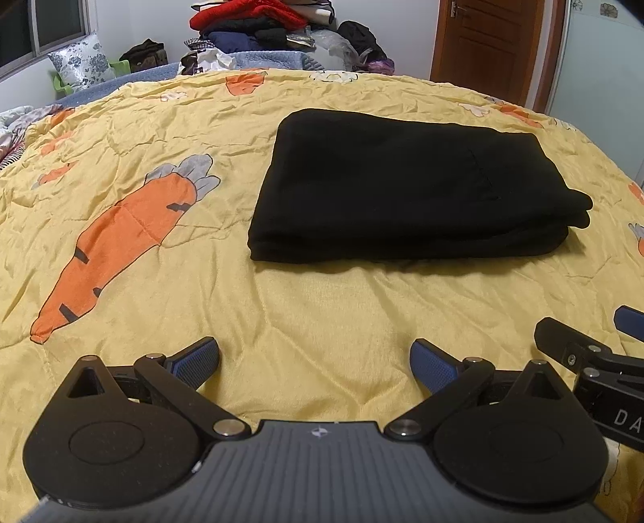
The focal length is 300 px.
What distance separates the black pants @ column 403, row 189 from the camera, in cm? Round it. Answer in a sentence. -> From the lens, the black pants @ column 403, row 189 is about 21 centimeters away.
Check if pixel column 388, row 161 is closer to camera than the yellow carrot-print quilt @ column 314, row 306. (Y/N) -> N.
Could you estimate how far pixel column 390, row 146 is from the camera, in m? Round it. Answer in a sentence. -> Seen from the camera, pixel column 390, row 146 lies at a depth of 0.26 meters.
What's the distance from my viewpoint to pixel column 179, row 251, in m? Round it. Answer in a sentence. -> The depth of pixel column 179, row 251 is 0.20 meters.
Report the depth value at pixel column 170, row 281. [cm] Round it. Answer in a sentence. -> Relative to the camera, pixel column 170, row 281 sits at a depth of 18 centimeters.
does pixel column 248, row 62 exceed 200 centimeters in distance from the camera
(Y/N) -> N.
